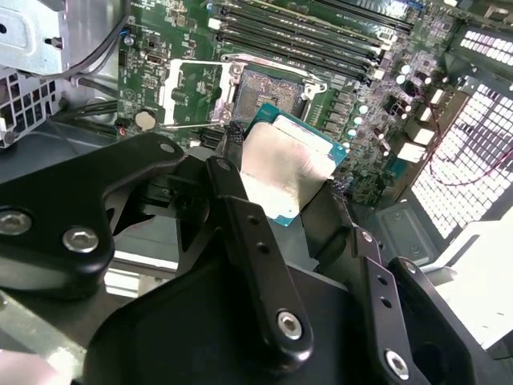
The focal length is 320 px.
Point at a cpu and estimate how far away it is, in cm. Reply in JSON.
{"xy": [282, 165], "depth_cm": 14.4}
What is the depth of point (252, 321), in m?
0.062
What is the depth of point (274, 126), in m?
0.135
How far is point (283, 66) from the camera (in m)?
0.291
